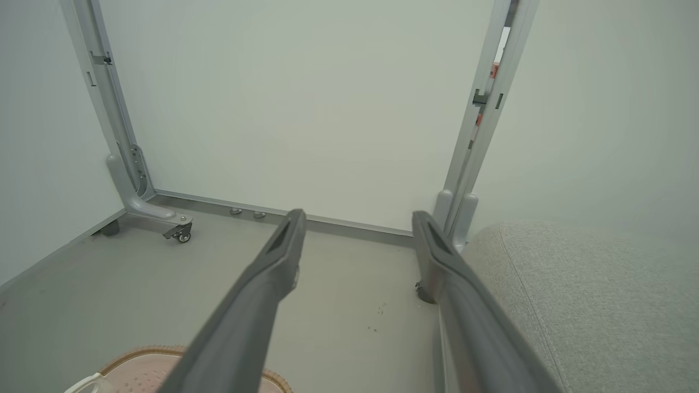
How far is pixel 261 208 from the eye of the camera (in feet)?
2.86

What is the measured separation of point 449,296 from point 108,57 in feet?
3.27

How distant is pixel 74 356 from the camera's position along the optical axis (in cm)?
50.6

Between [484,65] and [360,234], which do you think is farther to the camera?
[360,234]

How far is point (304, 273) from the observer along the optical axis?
736mm

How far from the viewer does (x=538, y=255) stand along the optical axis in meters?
0.36

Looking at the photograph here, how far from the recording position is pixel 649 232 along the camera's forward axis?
2.204ft

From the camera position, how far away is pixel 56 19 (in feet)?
1.75

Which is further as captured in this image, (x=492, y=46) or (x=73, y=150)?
(x=73, y=150)

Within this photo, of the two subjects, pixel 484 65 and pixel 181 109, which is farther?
pixel 181 109

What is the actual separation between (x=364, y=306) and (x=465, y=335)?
64.3cm

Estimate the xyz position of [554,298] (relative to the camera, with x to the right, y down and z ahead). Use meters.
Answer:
(0.233, 0.116, 0.296)

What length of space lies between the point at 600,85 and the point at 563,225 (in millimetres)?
370

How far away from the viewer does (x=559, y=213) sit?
2.289 feet

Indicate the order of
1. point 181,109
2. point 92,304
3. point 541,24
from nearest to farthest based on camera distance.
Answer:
point 541,24
point 92,304
point 181,109

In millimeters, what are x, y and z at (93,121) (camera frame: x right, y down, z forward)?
(-649, -190, 660)

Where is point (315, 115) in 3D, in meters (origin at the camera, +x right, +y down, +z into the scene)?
(-0.085, -0.210, 0.696)

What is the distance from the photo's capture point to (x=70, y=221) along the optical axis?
2.114 ft

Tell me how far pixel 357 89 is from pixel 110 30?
2.203ft

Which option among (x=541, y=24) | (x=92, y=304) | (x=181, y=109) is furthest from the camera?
(x=181, y=109)

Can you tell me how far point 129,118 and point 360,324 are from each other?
2.897 ft

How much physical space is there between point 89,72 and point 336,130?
62.2 cm

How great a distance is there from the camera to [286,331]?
590 millimetres
